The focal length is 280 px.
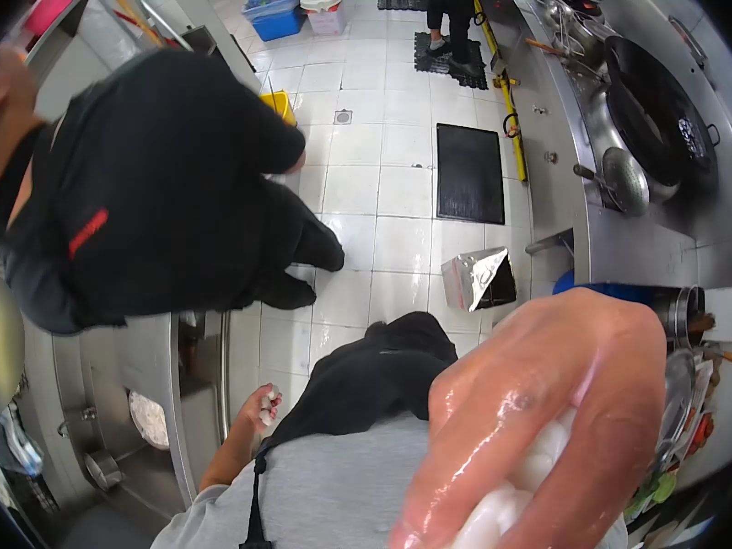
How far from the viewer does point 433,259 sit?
141.6cm

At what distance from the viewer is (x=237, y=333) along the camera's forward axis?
143.8 cm

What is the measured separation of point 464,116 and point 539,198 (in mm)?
831

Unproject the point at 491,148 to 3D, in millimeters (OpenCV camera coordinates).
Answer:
(744, -736, 1417)

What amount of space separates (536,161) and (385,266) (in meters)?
0.893

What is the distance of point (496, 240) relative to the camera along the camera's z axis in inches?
54.95

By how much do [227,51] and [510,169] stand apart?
1713 mm

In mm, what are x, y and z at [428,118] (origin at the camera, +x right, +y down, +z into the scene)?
(378, -929, 1472)

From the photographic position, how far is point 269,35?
4.723ft

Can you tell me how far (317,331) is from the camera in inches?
56.50

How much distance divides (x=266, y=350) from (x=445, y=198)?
49.88 inches

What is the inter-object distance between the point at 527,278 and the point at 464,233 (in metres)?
0.452

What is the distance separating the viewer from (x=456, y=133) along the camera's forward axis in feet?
4.794

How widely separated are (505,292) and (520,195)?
0.671 meters

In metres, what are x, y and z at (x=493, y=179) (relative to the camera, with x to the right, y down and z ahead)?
(0.725, -0.532, 1.410)

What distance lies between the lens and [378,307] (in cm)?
139.2

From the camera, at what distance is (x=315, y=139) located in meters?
1.527

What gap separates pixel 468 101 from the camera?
1.438m
